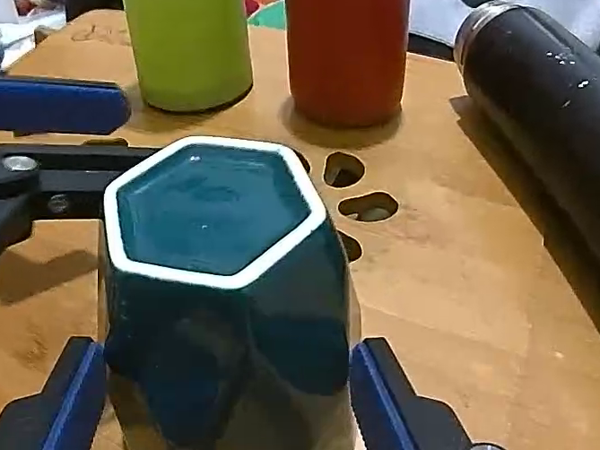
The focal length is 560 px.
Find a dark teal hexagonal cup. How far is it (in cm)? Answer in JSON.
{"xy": [226, 338], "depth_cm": 10.0}
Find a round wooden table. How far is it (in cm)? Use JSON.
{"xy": [522, 428], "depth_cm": 15.3}
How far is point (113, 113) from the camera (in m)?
0.189
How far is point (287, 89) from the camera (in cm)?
31.0
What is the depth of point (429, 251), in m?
0.212
